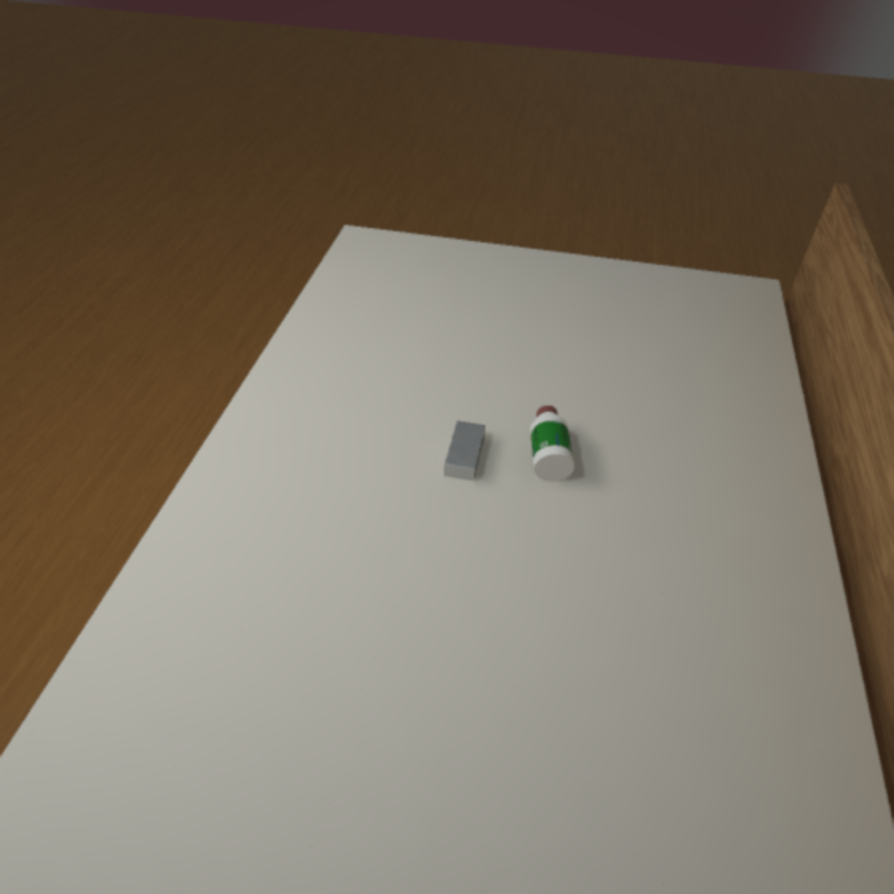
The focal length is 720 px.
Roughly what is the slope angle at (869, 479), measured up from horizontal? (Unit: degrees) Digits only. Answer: 90
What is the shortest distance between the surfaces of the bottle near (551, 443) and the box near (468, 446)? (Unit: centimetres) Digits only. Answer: 6.2
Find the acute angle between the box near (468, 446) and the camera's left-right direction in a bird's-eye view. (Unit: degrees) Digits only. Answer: 78
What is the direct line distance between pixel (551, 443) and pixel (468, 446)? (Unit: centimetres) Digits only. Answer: 11.2
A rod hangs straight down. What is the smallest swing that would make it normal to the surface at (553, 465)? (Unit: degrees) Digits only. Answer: 90
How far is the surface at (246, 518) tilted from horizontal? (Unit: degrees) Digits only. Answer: 0
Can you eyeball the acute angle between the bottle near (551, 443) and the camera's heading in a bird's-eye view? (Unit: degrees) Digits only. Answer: 1
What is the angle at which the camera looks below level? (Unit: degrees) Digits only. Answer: 45
